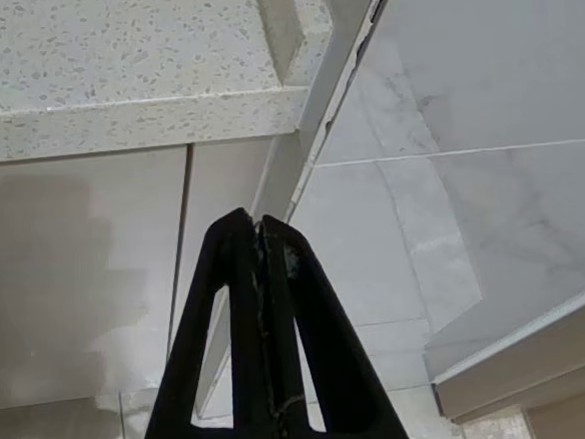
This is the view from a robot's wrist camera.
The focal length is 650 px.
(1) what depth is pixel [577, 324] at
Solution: 30.4 in.
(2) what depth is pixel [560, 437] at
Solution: 42.2 in.
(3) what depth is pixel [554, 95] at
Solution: 14.6 in.
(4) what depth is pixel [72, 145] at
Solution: 12.8 in.
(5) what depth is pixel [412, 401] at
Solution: 44.1 in.
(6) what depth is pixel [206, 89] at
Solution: 12.6 in.
